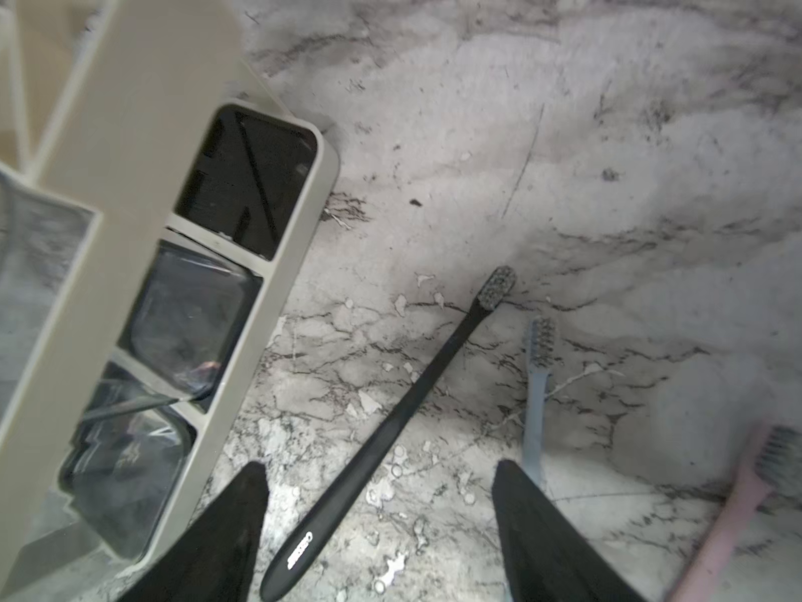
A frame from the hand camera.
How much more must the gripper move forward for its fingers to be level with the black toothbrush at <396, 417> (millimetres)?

Around 56 mm.

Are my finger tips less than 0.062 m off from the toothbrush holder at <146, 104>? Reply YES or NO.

NO.

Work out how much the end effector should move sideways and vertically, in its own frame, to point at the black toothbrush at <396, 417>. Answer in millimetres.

7 mm right, 33 mm down.

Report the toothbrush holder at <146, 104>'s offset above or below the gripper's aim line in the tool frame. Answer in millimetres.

90 mm up.

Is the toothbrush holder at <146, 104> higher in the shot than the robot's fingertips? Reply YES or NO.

YES.

